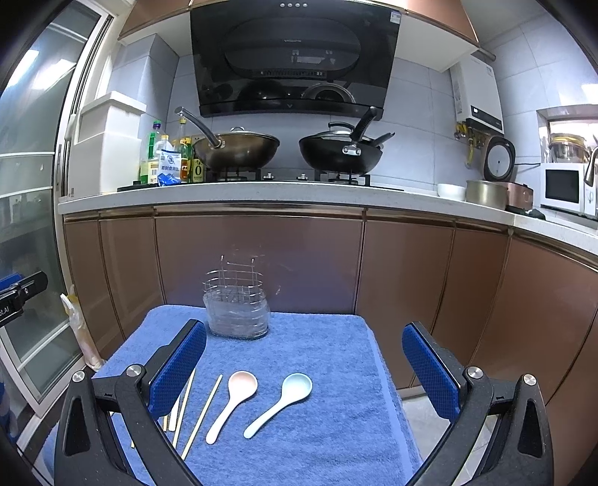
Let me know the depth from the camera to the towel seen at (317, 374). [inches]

15.3

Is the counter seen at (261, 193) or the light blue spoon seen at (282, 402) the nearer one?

light blue spoon

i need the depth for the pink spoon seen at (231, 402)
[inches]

11.8

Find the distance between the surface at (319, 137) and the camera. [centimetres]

68.3

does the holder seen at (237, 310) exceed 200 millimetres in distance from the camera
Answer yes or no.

Yes

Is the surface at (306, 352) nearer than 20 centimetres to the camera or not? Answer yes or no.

No

